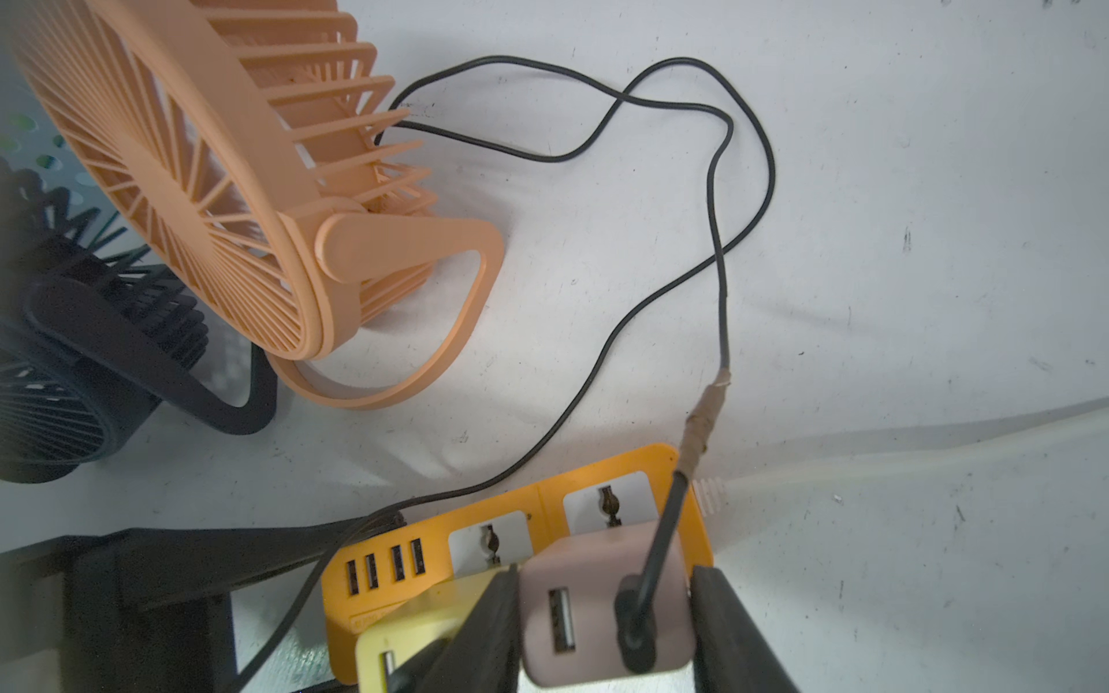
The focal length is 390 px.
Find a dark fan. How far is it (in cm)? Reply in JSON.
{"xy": [121, 350], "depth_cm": 15.0}
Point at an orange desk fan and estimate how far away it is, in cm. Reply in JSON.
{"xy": [209, 104], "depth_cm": 9.9}
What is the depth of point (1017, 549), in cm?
14.7
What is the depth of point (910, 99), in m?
0.20
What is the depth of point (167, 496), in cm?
22.6
